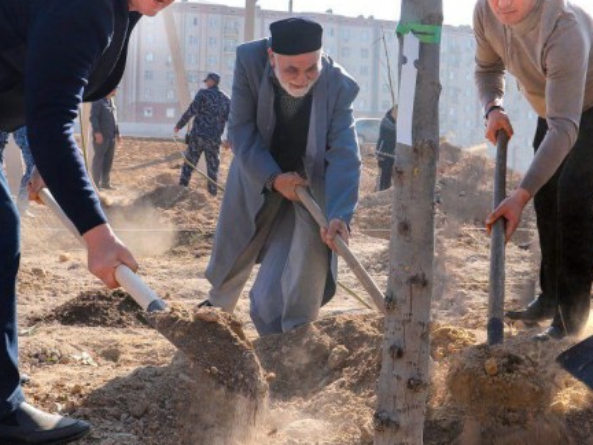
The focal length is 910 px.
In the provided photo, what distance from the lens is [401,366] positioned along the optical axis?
2274 mm

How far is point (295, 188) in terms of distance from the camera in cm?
426

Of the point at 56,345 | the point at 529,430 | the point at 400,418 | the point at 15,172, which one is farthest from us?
the point at 15,172

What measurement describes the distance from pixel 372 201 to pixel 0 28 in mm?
10938

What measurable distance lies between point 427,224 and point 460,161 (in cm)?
1907

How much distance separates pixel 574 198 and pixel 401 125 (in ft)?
6.12

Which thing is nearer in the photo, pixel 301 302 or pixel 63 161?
pixel 63 161

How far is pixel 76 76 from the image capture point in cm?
262

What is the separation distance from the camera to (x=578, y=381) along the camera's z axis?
10.9 ft

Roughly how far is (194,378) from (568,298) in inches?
66.4

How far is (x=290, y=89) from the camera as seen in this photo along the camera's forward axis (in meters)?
4.31

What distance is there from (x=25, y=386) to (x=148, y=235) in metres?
5.73

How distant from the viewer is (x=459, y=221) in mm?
12187

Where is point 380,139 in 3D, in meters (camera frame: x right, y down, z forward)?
(1.46, -1.43, 15.69)

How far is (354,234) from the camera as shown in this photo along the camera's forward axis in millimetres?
10218

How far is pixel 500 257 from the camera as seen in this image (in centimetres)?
348

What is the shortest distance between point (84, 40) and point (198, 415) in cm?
137

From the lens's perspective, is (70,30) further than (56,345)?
No

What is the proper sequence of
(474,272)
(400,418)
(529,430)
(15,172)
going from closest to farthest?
(400,418) < (529,430) < (474,272) < (15,172)

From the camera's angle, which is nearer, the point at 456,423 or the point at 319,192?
the point at 456,423

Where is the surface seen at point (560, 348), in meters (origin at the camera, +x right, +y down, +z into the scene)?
(1.11, 0.53, 3.82)

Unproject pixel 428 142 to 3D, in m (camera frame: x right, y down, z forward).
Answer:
(0.32, -0.20, 2.20)

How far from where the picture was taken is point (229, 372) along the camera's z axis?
127 inches
